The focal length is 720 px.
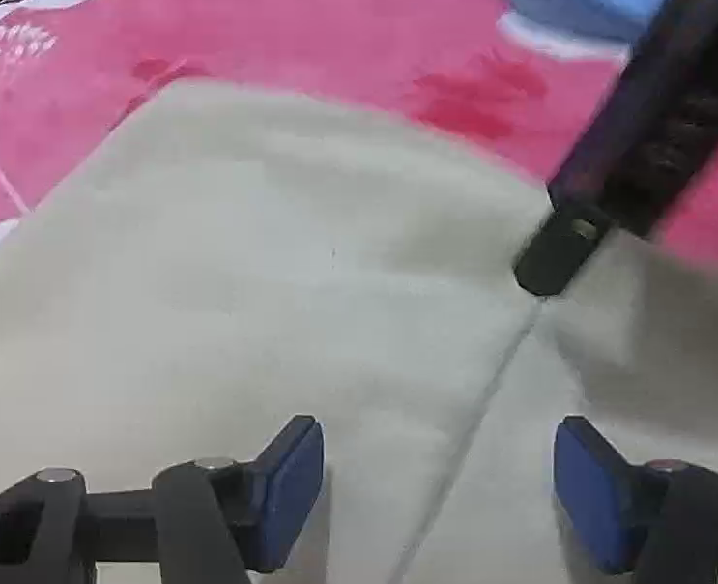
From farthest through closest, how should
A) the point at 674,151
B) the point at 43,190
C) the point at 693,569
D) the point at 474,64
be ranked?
the point at 474,64
the point at 43,190
the point at 674,151
the point at 693,569

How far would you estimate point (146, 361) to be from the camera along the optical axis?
209 mm

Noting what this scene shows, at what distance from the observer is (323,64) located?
0.465m

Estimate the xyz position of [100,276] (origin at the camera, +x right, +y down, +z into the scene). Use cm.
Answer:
(-8.7, -0.5, 23.4)

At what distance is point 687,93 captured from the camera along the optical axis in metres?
0.149

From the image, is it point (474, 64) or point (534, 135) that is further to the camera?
point (474, 64)

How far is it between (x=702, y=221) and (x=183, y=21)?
41.7 cm

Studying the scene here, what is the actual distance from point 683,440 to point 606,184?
8.2 centimetres

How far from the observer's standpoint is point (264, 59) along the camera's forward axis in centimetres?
47.2

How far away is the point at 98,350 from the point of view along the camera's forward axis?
0.212 metres

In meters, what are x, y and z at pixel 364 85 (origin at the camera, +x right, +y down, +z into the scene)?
(0.002, -0.128, 0.438)

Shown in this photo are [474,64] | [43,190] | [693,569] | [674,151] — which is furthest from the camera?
[474,64]

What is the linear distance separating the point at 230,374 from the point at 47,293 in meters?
0.075

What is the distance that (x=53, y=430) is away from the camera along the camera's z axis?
7.48 inches

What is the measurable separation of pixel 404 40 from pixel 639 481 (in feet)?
1.464

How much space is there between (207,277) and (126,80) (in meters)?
0.281

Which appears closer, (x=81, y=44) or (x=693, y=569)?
(x=693, y=569)

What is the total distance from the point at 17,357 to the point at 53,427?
0.110ft

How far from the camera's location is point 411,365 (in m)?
0.208

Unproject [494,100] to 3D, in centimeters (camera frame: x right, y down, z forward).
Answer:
(8.0, -11.5, 41.7)

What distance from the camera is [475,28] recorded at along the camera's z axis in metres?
0.505

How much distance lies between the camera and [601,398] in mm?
202

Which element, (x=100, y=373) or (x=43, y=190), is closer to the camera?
(x=100, y=373)
